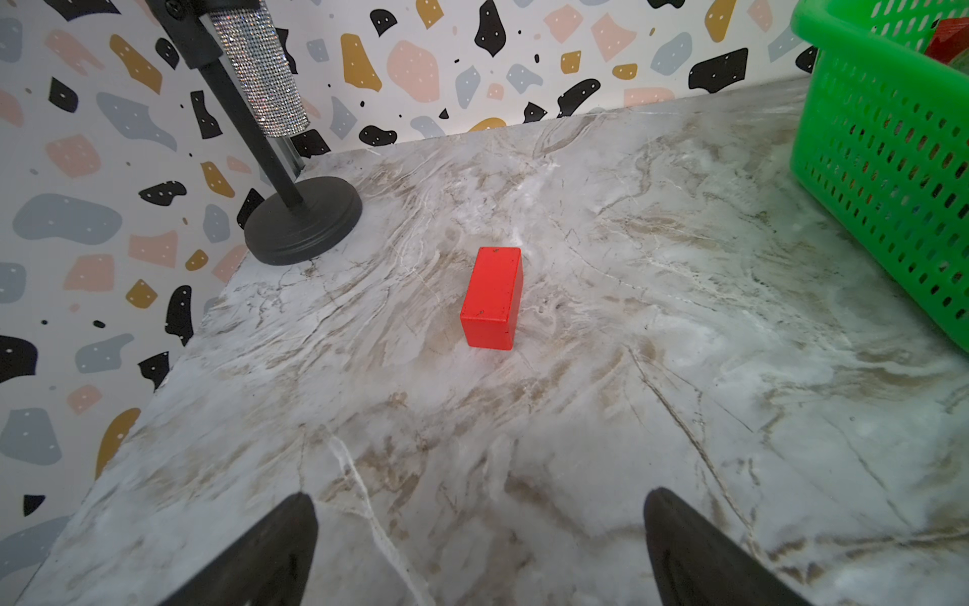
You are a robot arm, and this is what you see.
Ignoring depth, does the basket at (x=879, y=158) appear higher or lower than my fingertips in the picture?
higher
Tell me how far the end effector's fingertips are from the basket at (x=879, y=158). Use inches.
approx. 10.2 inches
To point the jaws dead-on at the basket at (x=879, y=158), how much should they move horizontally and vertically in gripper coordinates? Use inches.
right: 8.3 inches, then up: 3.0 inches
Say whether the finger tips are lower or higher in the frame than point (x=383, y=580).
higher
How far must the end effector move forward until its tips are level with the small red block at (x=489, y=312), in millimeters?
approx. 111 millimeters
